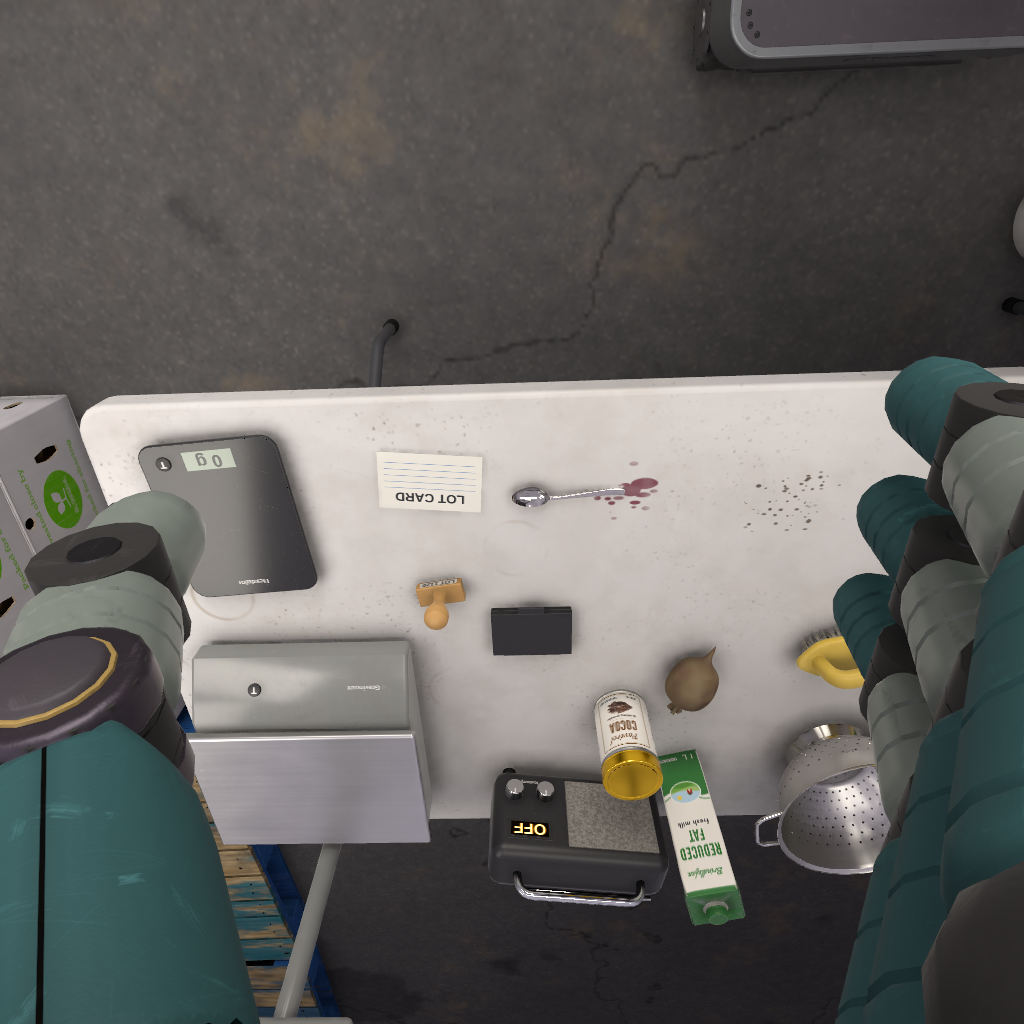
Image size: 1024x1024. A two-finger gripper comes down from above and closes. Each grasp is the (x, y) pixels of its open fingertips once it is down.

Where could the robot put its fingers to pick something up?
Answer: [[414, 611], [462, 606]]

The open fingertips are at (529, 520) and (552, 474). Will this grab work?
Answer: Yes

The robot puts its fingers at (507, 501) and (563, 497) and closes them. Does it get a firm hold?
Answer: No

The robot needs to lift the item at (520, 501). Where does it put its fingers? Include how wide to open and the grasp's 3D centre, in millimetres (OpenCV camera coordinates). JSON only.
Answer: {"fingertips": [[503, 488], [556, 505]], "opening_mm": 70, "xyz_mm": [23, -18, 785]}

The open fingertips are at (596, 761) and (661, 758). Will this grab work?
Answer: Yes

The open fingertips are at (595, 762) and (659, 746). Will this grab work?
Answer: Yes

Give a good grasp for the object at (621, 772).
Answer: [[597, 765], [662, 757]]

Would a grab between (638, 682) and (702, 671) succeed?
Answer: No

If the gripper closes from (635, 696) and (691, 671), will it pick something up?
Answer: No

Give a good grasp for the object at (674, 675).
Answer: [[659, 689], [722, 674]]

